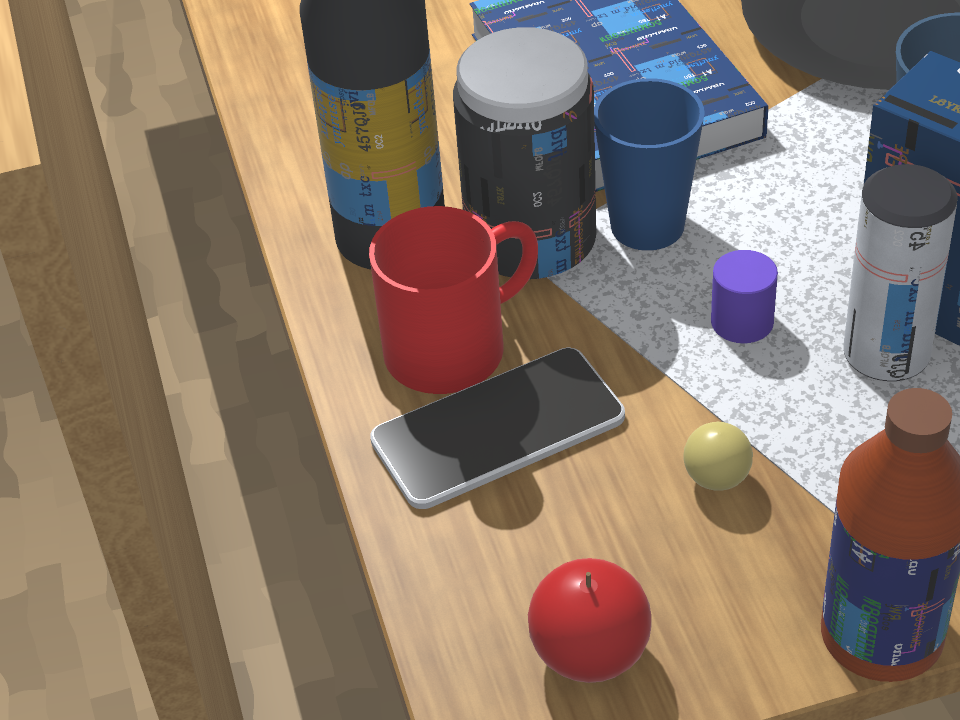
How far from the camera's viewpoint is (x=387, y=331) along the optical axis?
3.656 feet

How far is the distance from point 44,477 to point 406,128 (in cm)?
97.1

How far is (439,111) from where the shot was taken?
4.347ft

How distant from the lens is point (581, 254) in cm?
119.2

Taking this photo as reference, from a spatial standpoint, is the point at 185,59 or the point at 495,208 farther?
the point at 185,59

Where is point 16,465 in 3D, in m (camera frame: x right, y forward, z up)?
(-0.501, 1.980, -0.114)

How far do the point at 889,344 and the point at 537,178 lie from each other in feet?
0.771

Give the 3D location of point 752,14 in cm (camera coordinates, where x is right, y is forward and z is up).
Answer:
(20.1, 135.3, 25.5)

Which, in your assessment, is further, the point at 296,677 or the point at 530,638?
the point at 296,677

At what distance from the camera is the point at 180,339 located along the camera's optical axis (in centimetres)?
209.9

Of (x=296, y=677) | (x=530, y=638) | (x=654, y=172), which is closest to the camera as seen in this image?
(x=530, y=638)

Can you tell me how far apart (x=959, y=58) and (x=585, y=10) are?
0.926ft

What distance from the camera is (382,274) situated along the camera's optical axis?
3.551 feet

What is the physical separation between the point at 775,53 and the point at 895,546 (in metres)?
0.530

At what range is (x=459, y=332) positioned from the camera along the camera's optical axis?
109.7 cm

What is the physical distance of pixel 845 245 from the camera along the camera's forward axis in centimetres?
120.1

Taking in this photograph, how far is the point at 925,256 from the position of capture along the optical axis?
1.037 meters
